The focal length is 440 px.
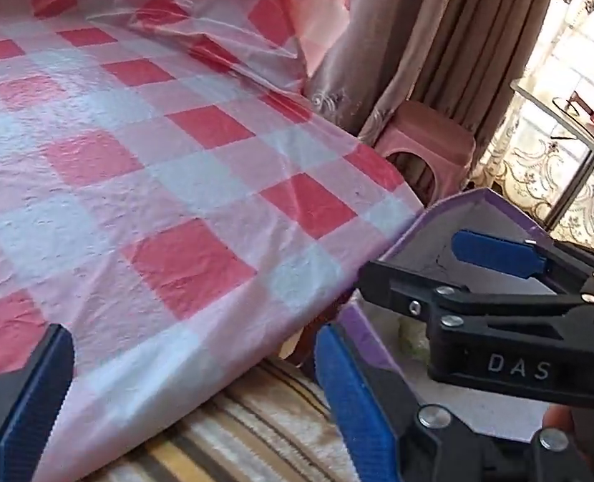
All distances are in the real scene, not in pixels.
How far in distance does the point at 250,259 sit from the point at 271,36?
270 mm

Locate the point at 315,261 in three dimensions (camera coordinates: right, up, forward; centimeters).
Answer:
(1.2, -1.3, 27.7)

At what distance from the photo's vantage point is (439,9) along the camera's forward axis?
98.2cm

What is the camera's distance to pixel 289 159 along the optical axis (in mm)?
354

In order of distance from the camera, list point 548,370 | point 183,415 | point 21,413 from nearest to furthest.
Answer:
point 21,413 < point 548,370 < point 183,415

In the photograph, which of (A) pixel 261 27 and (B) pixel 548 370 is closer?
(B) pixel 548 370

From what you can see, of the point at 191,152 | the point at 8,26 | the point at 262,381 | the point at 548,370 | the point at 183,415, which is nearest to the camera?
the point at 548,370

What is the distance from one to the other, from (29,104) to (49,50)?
0.126 m

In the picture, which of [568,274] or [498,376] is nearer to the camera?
[498,376]

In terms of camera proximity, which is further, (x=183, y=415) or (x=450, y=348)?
(x=183, y=415)

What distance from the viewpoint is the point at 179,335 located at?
202mm

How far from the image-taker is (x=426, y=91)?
1608mm

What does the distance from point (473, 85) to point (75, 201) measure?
1549 millimetres

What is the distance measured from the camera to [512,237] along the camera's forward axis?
45.9cm

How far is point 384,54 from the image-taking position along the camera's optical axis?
1.114 m

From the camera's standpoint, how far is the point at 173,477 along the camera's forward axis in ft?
0.504

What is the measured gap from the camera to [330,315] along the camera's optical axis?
270mm

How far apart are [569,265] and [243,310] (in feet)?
0.564

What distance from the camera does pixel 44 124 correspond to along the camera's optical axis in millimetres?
279

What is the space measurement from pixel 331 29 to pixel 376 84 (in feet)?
2.463

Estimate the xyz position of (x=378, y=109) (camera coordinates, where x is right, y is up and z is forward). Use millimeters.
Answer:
(242, 362, 1198)

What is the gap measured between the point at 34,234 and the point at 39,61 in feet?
0.804

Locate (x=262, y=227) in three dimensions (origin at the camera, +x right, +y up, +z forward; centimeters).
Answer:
(-2.2, 0.8, 28.1)
